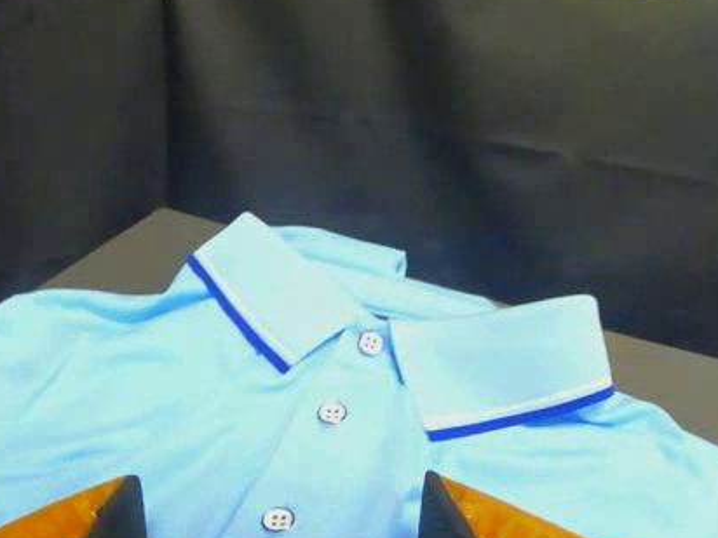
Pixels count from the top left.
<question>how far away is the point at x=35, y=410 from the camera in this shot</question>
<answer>0.18m</answer>
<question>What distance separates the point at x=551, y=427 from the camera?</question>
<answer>0.19m</answer>
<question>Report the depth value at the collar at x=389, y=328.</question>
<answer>0.22m</answer>
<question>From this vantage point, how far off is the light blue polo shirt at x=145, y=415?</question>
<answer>0.19m</answer>
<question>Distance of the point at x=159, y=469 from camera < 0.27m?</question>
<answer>yes</answer>
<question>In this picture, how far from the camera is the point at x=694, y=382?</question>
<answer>0.26m</answer>
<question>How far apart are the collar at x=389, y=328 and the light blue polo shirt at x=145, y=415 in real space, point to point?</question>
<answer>0.10m</answer>
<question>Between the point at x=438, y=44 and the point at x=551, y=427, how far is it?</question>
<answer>0.68m</answer>
